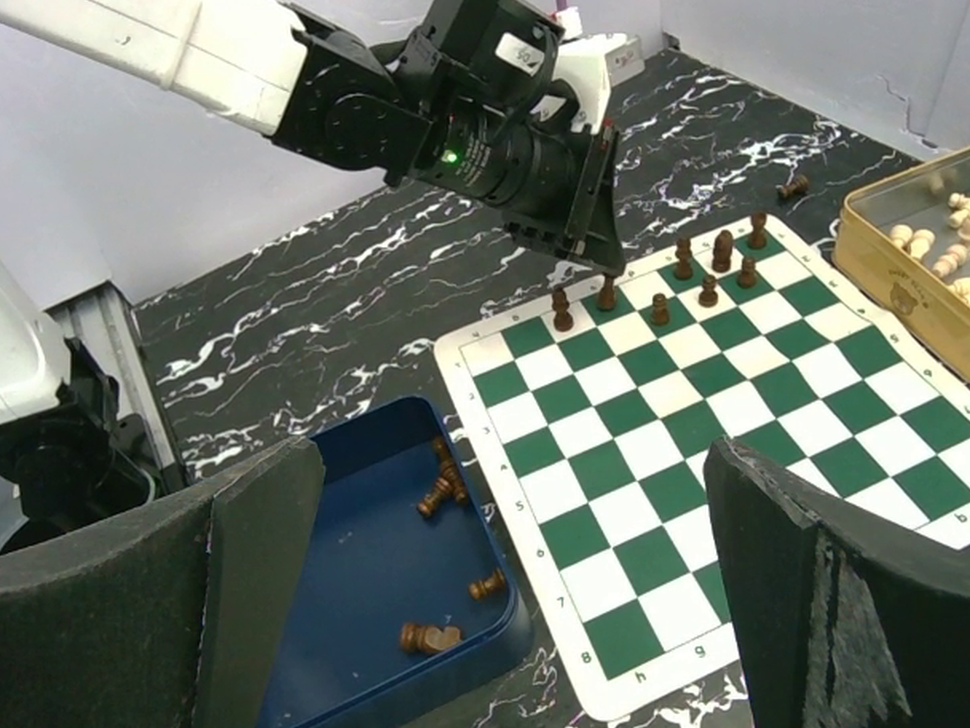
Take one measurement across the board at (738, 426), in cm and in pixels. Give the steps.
Real size ≈ 33.2 cm
Edges: (511, 536), (915, 341)
Size in the image = √((915 − 511)² + (536 − 341)²) = 449 px
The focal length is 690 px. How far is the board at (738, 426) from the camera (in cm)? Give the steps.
Distance from the camera = focal length × real size / size in the image = 690 × 33.2 / 449 = 51.0 cm
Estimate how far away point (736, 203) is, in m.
0.658
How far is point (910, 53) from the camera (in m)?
0.646
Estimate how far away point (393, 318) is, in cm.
62.3
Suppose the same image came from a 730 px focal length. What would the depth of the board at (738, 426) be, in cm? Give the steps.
Distance from the camera = focal length × real size / size in the image = 730 × 33.2 / 449 = 54.0 cm
